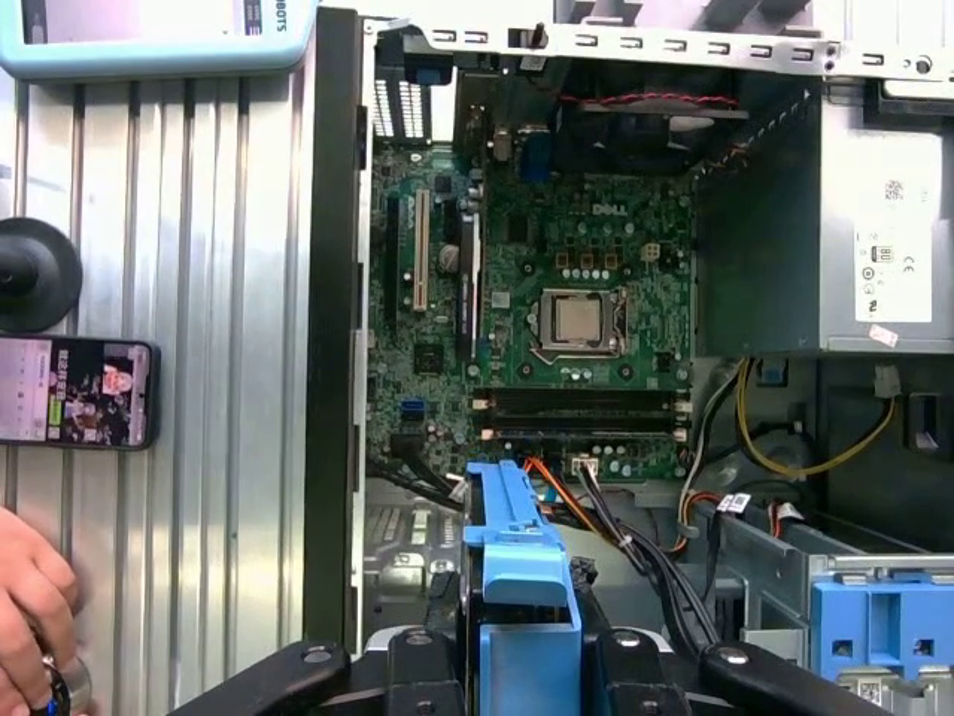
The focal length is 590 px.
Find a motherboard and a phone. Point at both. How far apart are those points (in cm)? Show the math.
Motherboard: at (531, 299), depth ≈ 43.5 cm
Phone: at (70, 391), depth ≈ 41.7 cm
Difference in the image plane ≈ 33.7 cm
Depth difference = 43.5 - 41.7 = 1.8 cm
Total distance = sqrt(difference in the image plane^2 + depth difference^2) = sqrt(33.7^2 + 1.8^2) = 33.7 cm
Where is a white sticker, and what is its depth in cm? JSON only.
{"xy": [880, 334], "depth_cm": 30.5}
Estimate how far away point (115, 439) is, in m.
0.418
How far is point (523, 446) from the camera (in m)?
0.424
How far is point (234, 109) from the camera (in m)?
0.439
